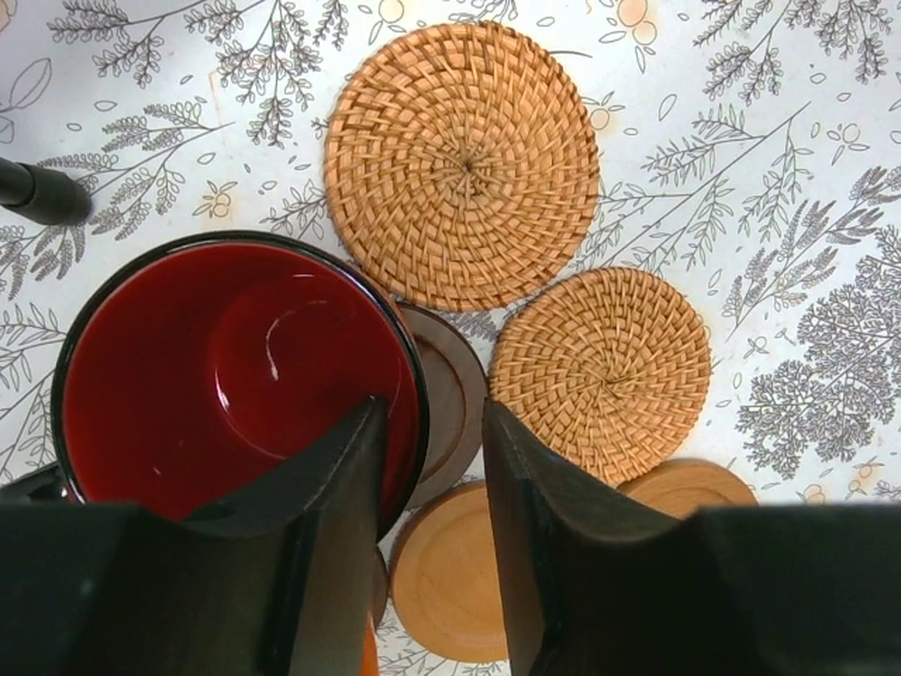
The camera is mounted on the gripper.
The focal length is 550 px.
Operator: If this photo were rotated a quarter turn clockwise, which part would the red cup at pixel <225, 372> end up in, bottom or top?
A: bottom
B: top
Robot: B: top
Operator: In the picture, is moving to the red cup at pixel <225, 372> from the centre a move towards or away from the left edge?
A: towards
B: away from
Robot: A: towards
